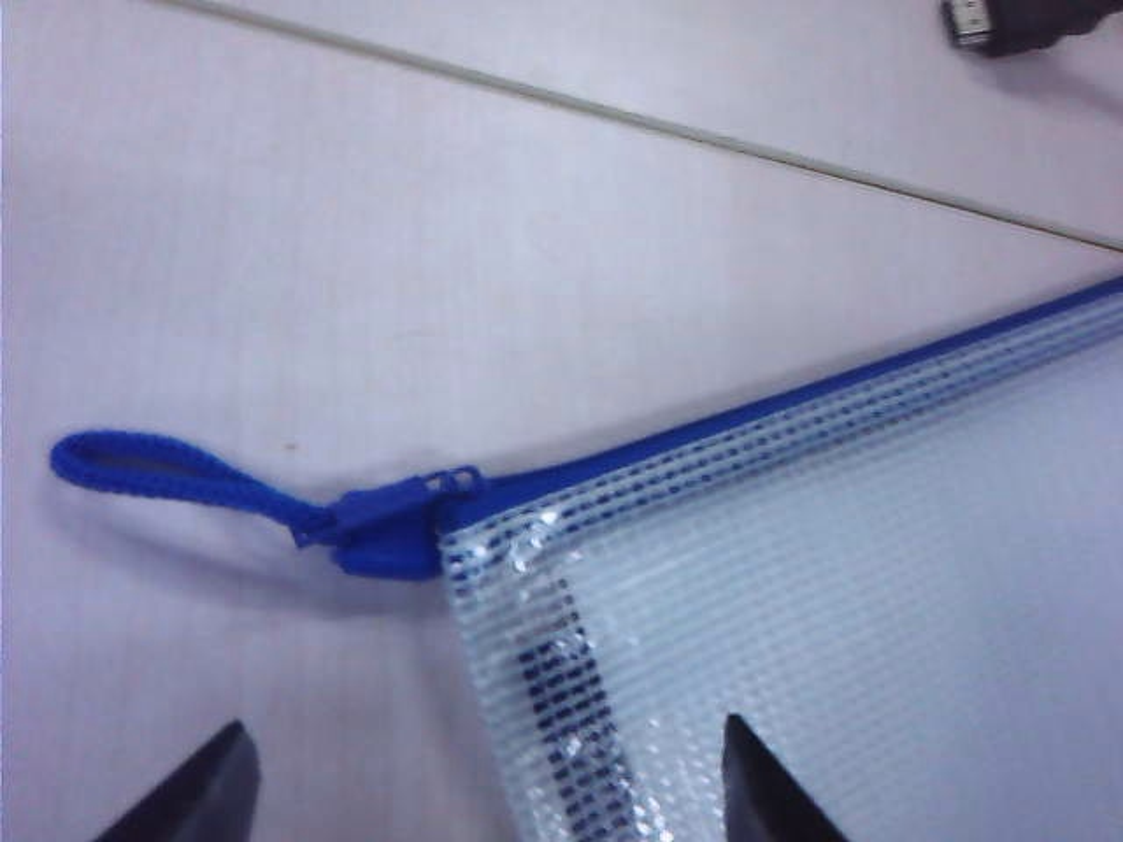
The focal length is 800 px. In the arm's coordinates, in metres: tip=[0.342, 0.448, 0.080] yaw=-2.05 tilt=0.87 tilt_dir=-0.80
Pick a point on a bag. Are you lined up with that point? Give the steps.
Bag: pixel (864, 562)
Where the gripper would land, going straight down: (434, 701)
Gap right in the image ~ 0.086 m
Gap up in the image ~ 0.027 m
Image right, in the arm's axes = (cos(yaw), sin(yaw)) = (cos(-2.05), sin(-2.05)) = (-0.461, -0.887)
Image up, in the arm's axes = (-sin(yaw), cos(yaw)) = (0.887, -0.461)
Move = gap right * image right + gap up * image up = 0.086 * (-0.461, -0.887) + 0.027 * (0.887, -0.461) = (-0.016, -0.089) m
Goal = tip + move = (0.342, 0.448) + (-0.016, -0.089) = (0.326, 0.359) m
Distance to move = sqrt((-0.016)**2 + (-0.089)**2) = 0.090 m
Lined up (within 0.02 m)? 0.090 >= 0.02, so no
